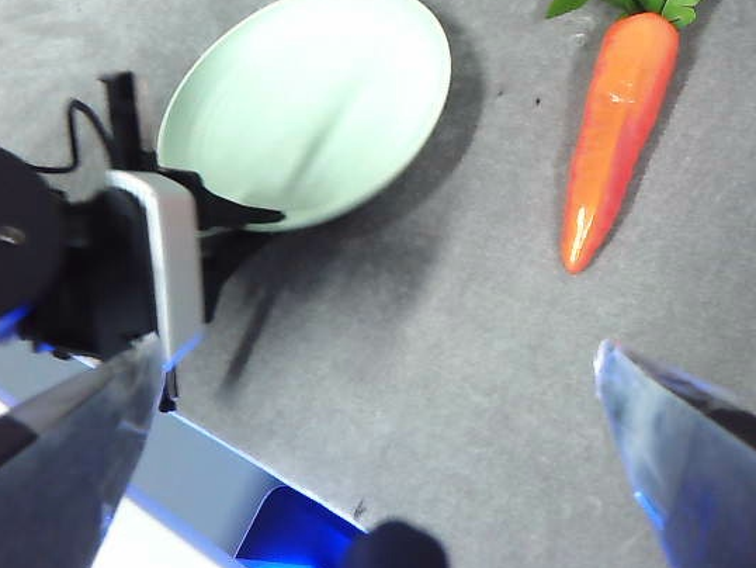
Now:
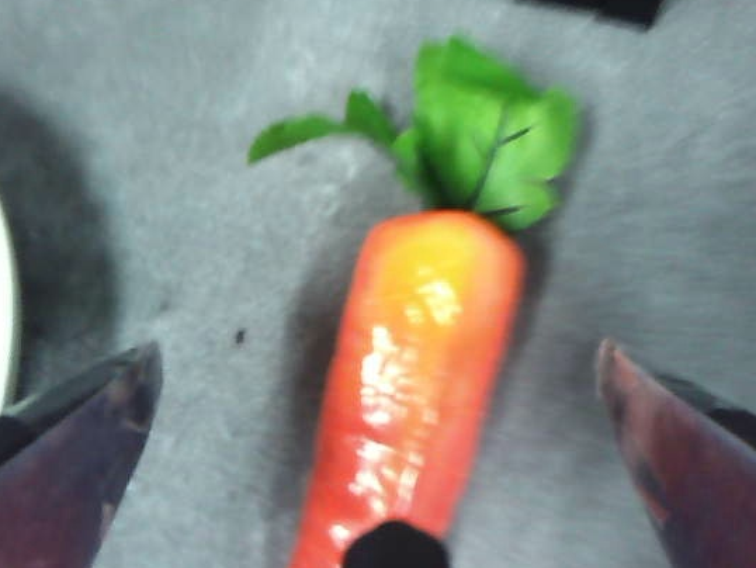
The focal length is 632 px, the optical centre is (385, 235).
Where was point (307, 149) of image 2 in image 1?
[568, 17]
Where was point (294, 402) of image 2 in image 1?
[566, 123]
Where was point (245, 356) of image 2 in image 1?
[540, 108]
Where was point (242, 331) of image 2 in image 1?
[539, 98]
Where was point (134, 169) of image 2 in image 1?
[482, 37]
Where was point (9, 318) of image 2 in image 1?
[444, 84]
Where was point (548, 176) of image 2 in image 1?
[693, 4]
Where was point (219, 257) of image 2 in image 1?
[526, 69]
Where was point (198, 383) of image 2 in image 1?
[519, 120]
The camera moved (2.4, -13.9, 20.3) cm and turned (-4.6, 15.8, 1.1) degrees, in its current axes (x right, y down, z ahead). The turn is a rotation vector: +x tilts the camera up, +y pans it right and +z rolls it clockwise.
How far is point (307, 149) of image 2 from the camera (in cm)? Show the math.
Match in image 1: (568, 17)
Lens distortion: small
Without the rotation = (568, 17) rotated by (4.6, -15.8, -1.1) degrees = (387, -34)
Parallax in y = -34 - 149 = -183 px
Pixels from centre = -34 - 235 = -269 px
Depth = (focal length * move down - pixels from centre * move ahead) / parallax = (632 * (-13.9) - (-269) * 20.3) / (-183) = (-8784.8 - (-5460.7)) / (-183) = -3324.1 / (-183) = 18.2 cm
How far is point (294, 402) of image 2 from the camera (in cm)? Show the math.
Match in image 1: (566, 123)
Lens distortion: small
Without the rotation = (566, 123) rotated by (4.6, -15.8, -1.1) degrees = (386, 73)
Parallax in y = 73 - 402 = -329 px
Pixels from centre = 73 - 235 = -162 px
Depth = (focal length * move down - pixels from centre * move ahead) / parallax = (632 * (-13.9) - (-162) * 20.3) / (-329) = (-8784.8 - (-3288.6)) / (-329) = -5496.2 / (-329) = 16.7 cm
